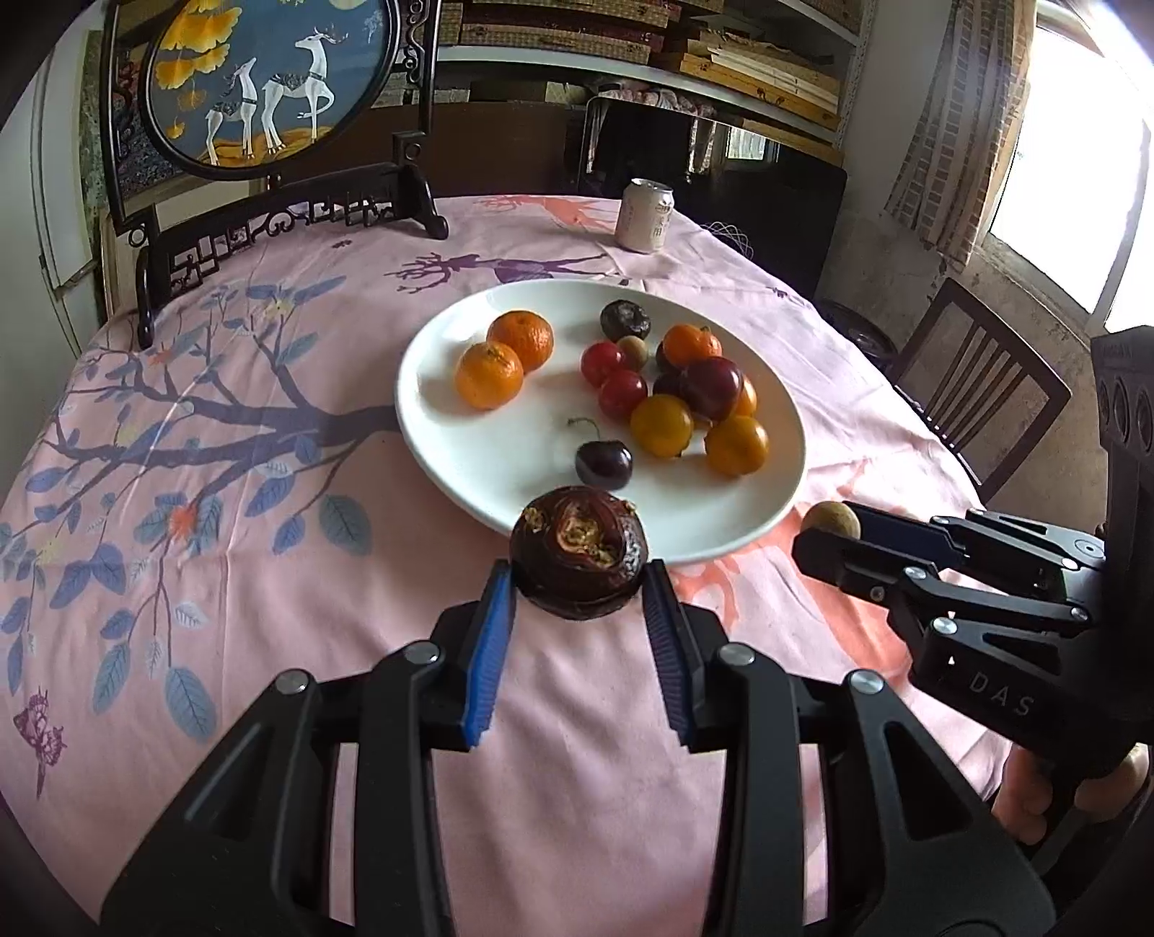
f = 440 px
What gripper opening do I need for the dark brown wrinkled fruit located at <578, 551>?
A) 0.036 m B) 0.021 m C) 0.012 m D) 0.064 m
A
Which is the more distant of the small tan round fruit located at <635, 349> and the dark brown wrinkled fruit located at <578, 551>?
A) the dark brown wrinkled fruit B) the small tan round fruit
B
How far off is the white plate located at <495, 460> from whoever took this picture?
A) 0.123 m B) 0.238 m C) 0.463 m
B
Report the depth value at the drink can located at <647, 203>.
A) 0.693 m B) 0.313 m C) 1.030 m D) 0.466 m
D
